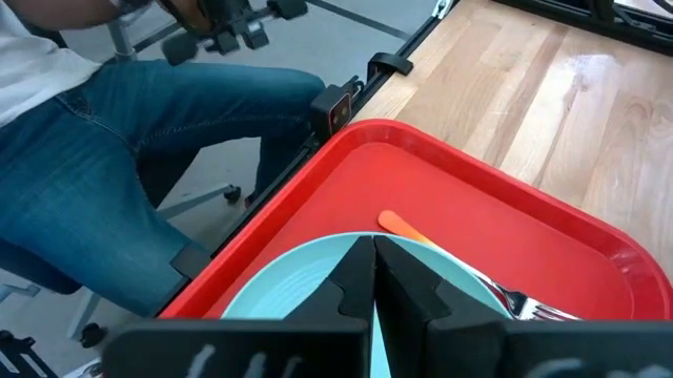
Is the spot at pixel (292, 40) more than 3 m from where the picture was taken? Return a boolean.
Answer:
False
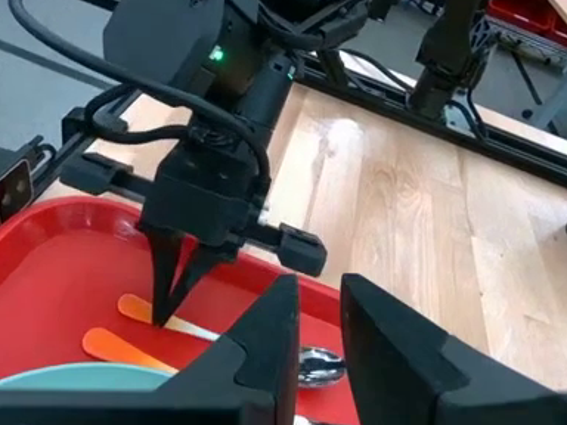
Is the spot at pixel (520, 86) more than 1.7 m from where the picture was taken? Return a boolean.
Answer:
True
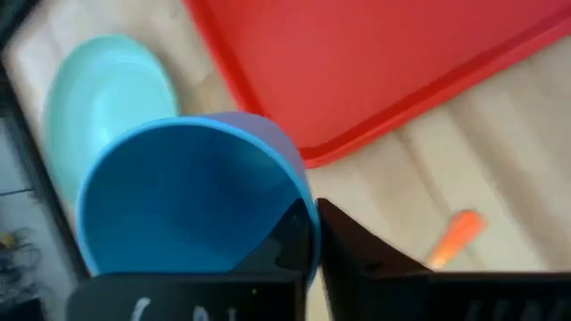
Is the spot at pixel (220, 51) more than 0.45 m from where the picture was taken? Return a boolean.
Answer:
False
